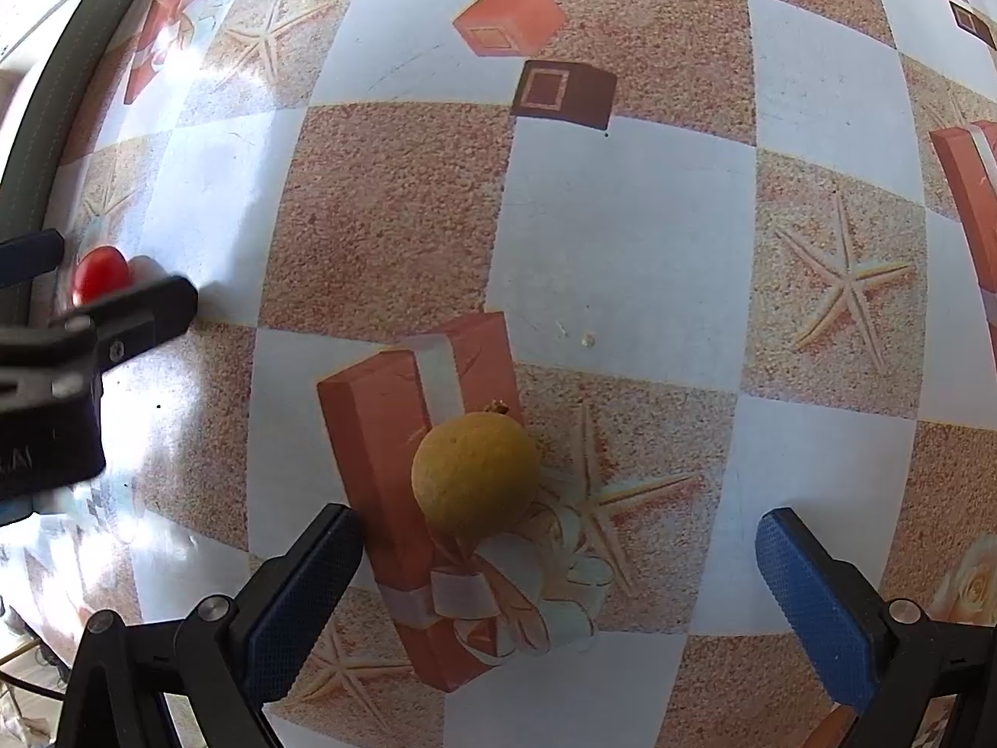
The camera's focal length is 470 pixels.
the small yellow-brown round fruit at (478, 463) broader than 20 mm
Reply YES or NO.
YES

